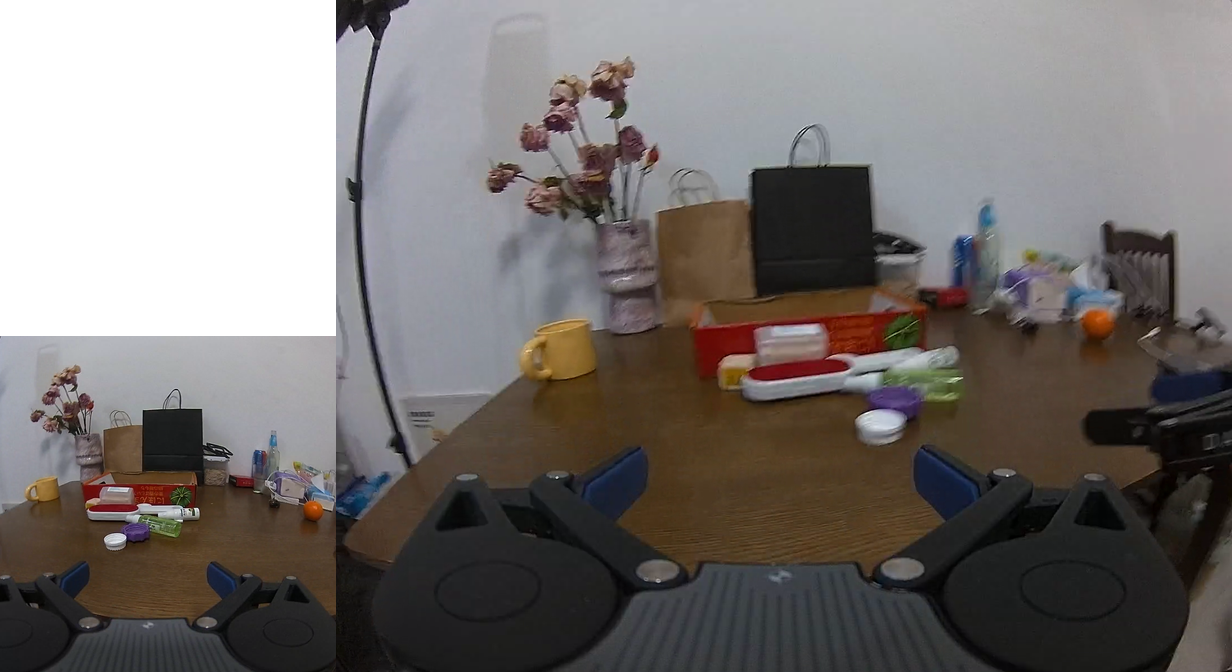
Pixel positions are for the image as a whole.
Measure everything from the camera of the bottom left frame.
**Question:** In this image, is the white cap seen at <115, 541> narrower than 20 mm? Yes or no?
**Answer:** No.

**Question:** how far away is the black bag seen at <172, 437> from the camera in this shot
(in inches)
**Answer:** 30.5 in.

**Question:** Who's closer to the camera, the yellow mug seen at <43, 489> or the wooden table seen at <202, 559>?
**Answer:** The wooden table.

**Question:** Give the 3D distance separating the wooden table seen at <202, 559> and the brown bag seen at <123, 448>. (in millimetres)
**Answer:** 708 mm.

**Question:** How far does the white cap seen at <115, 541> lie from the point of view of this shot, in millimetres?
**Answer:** 355 mm.

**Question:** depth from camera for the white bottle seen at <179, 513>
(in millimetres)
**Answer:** 456 mm.

